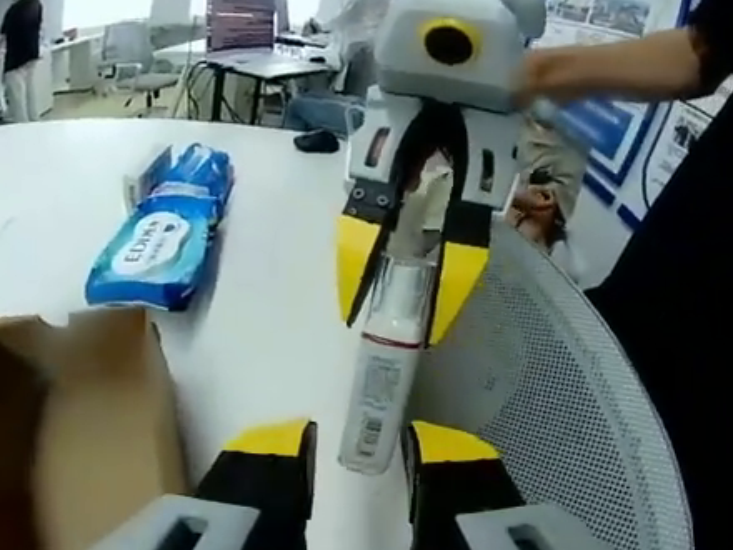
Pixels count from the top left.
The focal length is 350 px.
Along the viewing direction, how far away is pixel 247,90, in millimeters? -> 1825 mm
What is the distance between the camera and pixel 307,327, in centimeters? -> 33.8 cm
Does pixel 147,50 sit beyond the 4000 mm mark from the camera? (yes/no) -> no
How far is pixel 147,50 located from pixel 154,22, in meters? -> 1.444 m
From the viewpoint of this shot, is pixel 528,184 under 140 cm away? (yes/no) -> yes
